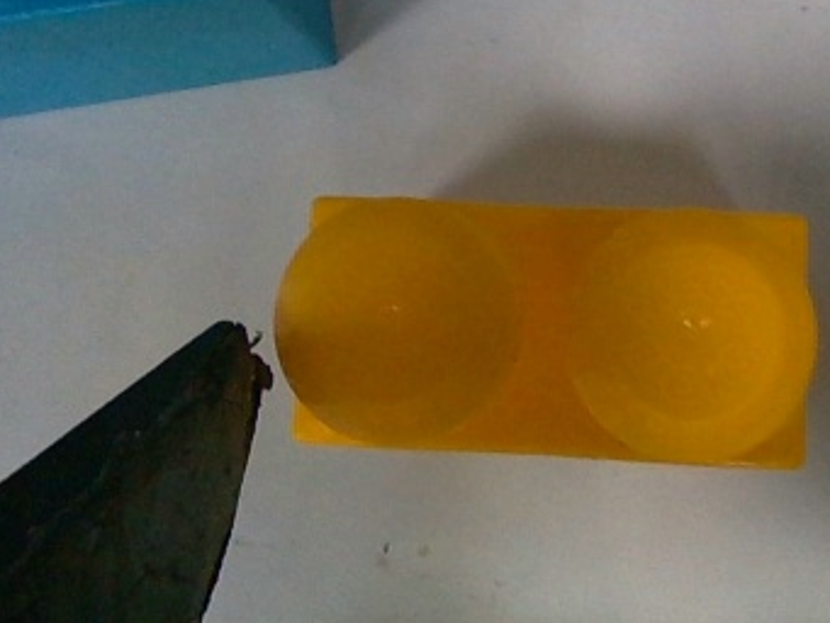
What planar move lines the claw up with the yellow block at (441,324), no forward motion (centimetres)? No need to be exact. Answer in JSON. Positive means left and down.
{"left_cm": 2, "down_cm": 0}
